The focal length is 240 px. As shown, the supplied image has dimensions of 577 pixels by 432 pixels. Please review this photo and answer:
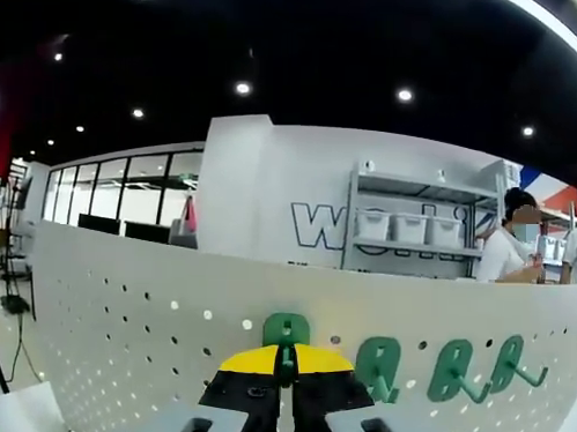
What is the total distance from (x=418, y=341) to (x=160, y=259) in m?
0.167

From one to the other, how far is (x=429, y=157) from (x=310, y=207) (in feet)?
5.114

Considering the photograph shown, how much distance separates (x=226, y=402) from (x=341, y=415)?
0.034 meters

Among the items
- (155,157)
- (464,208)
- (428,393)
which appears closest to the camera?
(428,393)

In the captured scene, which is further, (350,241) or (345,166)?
(345,166)

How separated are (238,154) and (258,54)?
1158mm

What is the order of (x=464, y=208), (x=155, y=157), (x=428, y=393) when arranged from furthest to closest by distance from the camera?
(x=155, y=157)
(x=464, y=208)
(x=428, y=393)

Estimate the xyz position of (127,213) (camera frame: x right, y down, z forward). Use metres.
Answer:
(-2.796, -0.096, 3.605)

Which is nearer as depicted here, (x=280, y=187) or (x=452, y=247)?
(x=452, y=247)

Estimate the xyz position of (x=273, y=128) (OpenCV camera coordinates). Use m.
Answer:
(-0.179, -1.060, 2.830)

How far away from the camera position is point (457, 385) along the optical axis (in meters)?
0.097

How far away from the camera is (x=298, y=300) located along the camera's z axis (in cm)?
12.5

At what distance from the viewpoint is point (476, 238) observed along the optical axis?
217.8cm

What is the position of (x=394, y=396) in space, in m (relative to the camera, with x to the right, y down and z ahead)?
(0.064, 0.106, 0.105)

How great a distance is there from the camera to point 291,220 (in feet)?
8.547

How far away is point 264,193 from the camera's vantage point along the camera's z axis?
2691mm

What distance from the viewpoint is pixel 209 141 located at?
268.7cm

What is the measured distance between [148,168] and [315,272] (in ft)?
14.274

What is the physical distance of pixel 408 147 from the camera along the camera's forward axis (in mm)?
2549

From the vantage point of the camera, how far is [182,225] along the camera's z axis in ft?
7.912

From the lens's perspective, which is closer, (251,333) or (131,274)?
(251,333)

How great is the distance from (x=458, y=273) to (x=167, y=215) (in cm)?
395.9

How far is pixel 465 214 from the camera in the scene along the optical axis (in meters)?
2.306
